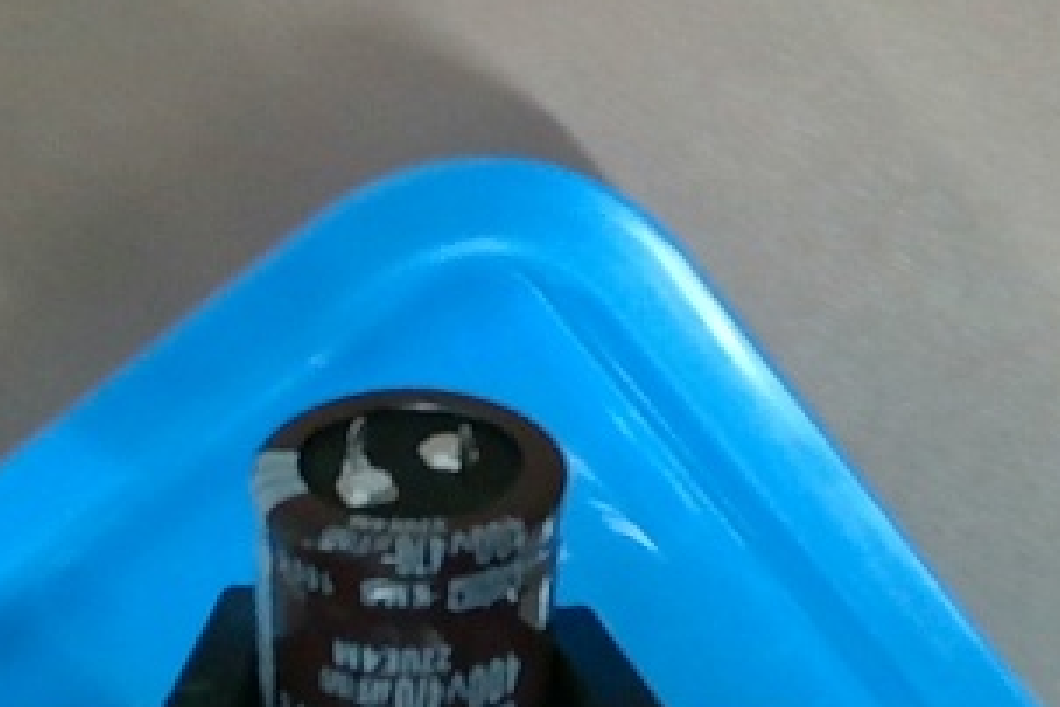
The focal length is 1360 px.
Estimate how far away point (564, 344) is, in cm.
22.5
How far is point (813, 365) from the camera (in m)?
0.23
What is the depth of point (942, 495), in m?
0.24
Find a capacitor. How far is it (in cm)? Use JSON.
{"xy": [404, 694], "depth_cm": 12.2}
